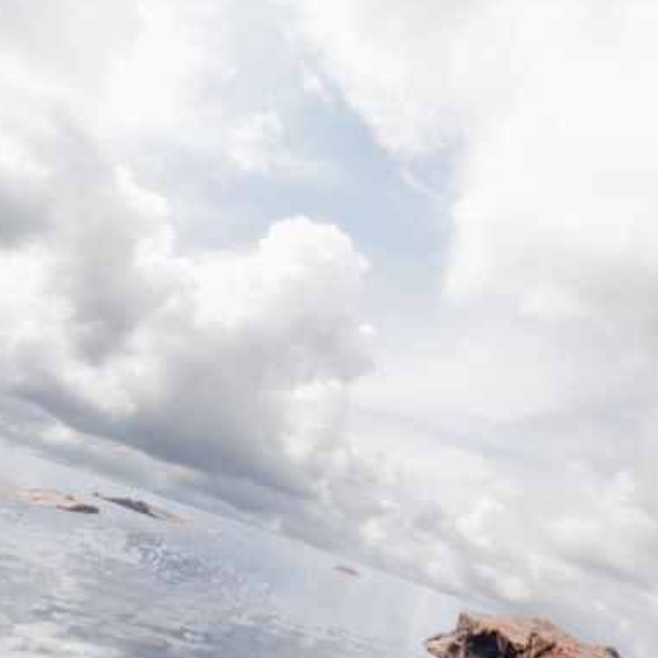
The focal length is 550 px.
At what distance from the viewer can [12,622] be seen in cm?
6736

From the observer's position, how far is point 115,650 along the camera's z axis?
68612 mm

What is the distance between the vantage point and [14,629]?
65.3m

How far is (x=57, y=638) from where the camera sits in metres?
66.7
